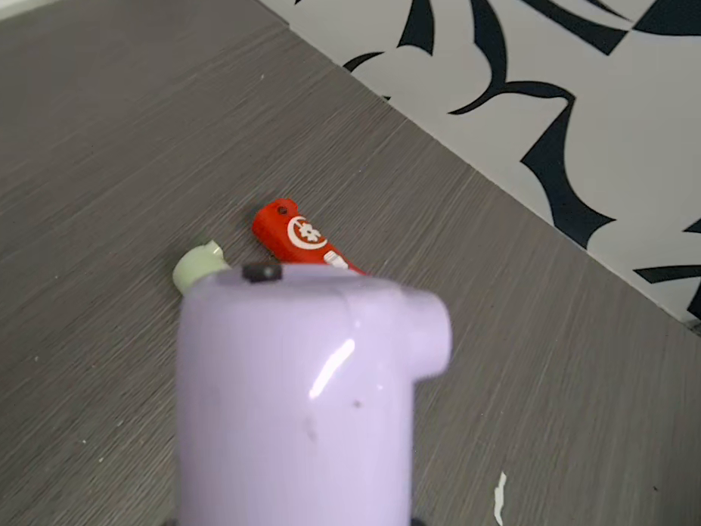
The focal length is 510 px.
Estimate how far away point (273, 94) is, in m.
0.523
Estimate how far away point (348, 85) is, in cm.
56.9
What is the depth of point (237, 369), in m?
0.063
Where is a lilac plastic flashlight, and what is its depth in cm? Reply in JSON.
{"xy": [306, 349], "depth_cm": 6.2}
